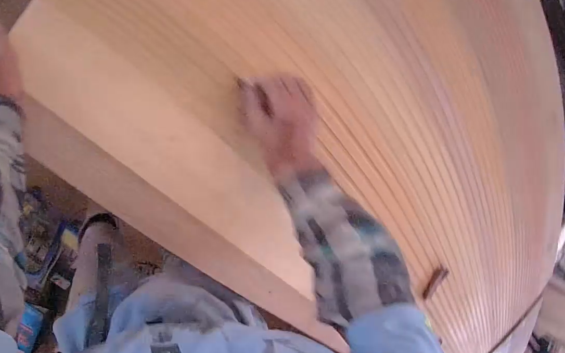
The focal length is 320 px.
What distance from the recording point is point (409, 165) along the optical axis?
0.552m

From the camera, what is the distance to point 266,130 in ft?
1.237

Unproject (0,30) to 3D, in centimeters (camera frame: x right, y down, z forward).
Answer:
(-31.4, -19.4, 24.0)

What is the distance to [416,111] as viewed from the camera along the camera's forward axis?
20.16 inches

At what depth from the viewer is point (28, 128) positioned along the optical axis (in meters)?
0.304

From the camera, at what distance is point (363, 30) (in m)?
0.430

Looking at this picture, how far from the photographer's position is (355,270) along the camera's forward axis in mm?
352

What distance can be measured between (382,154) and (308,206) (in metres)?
0.219

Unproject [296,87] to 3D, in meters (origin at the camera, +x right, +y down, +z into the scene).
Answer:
(0.019, -0.105, 0.369)

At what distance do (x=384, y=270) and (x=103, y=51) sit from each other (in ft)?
1.378

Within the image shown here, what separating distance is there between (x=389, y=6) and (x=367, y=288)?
40.5cm

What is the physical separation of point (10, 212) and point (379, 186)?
1.748 feet

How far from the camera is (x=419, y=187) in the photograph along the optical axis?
58.0cm

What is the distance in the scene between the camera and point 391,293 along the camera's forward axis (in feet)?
1.118

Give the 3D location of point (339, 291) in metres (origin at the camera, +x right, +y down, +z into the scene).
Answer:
(0.071, 0.129, 0.352)

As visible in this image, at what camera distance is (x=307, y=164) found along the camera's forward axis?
384 millimetres
